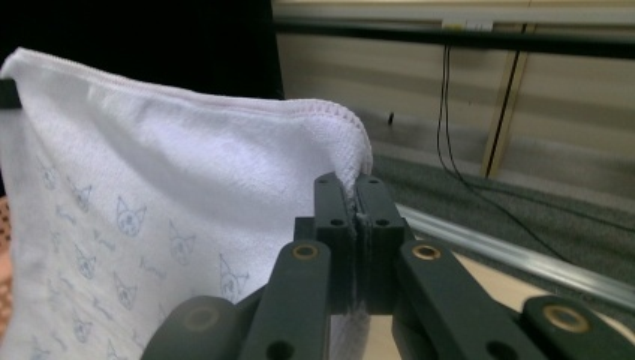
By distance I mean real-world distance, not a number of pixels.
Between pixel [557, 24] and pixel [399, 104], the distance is 64 centimetres.
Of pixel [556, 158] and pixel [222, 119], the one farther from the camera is pixel [556, 158].
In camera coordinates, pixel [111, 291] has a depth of 21 centimetres.
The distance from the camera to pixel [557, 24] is 100 centimetres.
